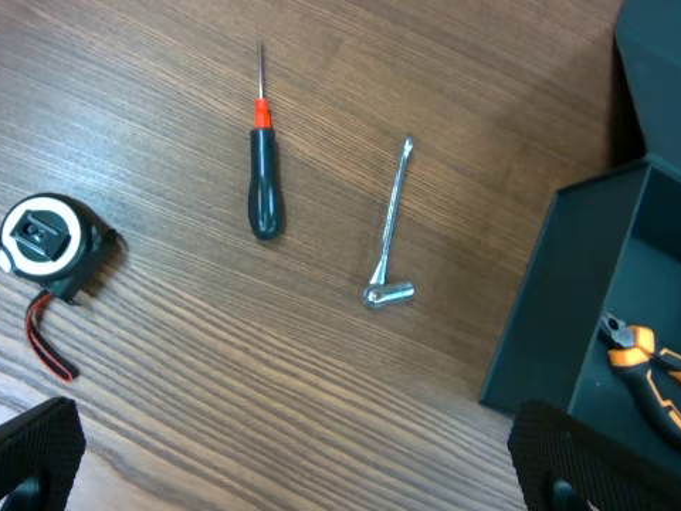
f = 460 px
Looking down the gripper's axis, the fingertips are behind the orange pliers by 201mm.
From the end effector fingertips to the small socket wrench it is 231mm.
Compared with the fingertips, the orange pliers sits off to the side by 248mm to the right.
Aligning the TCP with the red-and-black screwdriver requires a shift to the left.
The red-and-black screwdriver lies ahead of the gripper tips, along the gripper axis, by 219mm.
